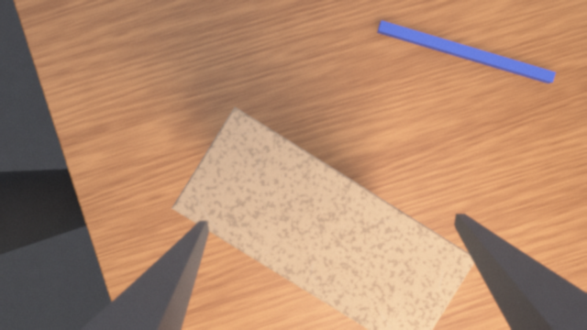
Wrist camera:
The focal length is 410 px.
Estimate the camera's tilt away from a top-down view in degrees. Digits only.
1
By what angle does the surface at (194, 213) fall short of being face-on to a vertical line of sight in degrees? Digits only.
0
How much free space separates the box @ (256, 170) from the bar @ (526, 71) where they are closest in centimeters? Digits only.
14
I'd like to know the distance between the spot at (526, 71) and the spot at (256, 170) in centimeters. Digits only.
32
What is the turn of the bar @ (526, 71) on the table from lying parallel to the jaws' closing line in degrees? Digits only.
18
